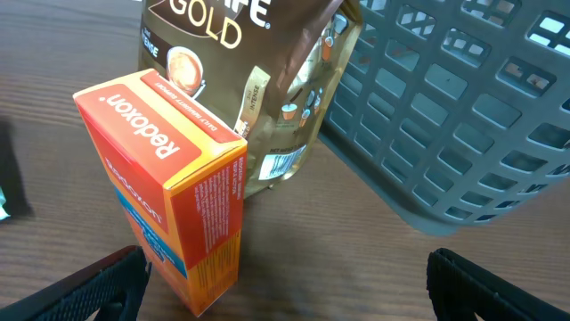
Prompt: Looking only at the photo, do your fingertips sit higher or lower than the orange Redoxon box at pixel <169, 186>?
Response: lower

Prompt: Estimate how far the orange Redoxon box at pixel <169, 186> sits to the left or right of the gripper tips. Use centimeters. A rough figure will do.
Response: left 4

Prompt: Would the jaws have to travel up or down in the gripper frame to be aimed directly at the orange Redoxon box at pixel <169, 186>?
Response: up

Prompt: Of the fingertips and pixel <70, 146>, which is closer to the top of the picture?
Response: pixel <70, 146>

